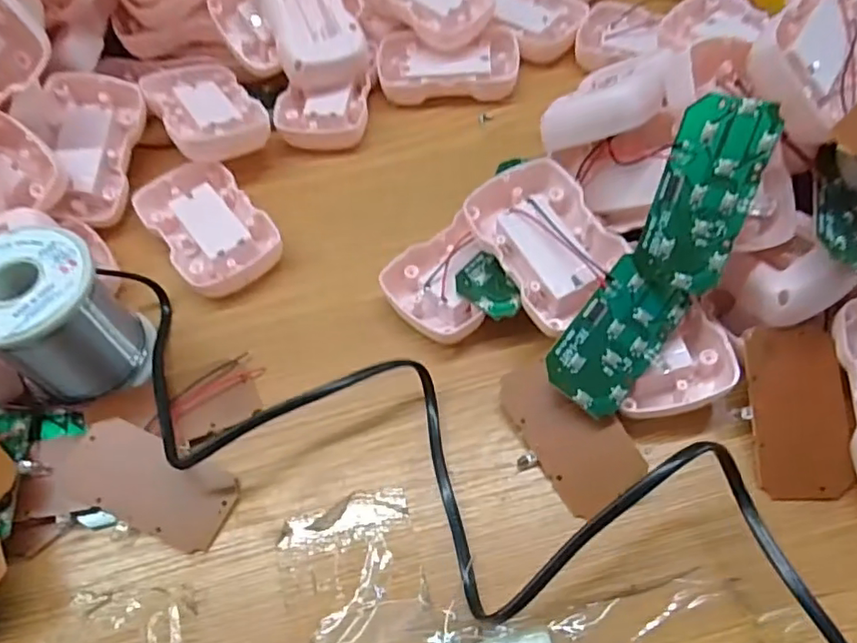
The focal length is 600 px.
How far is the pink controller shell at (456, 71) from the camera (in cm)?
38.2
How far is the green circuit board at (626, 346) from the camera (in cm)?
25.9
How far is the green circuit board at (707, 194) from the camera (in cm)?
24.4
